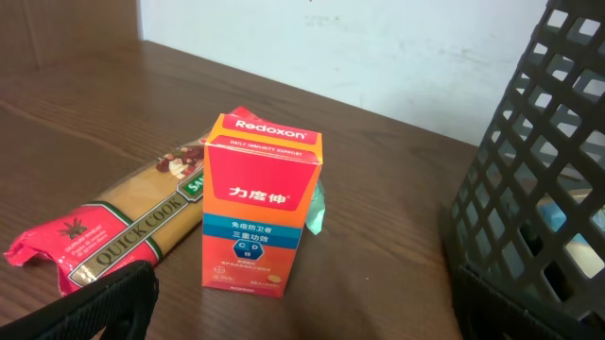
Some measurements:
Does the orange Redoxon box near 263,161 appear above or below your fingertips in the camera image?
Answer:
above
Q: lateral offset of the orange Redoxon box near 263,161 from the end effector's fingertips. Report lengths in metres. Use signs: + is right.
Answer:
-0.023
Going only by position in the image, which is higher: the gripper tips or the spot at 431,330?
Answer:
the gripper tips
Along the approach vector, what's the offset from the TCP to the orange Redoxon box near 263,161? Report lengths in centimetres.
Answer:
9.1
